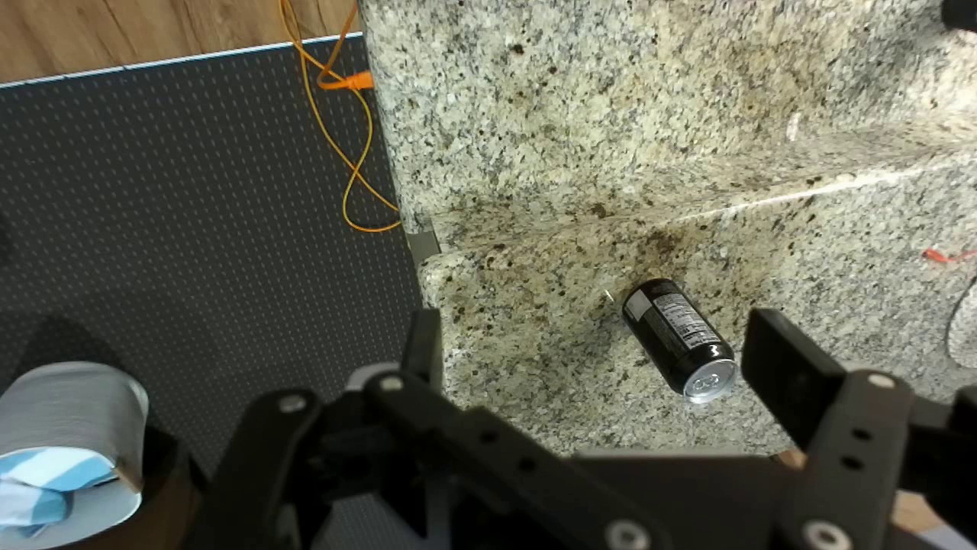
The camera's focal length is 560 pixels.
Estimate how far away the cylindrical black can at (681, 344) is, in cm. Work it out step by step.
True size ≈ 12.6 cm
Edge pixels: (634, 290), (723, 392)
Size in the image = sqrt((723 - 634)^2 + (392 - 290)^2) = 135 px
Distance from the camera = focal length * true size / size in the image = 560 * 12.6 / 135 = 52.3 cm
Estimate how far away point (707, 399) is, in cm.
51.6
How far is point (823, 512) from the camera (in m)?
0.07
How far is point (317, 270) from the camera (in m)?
1.54
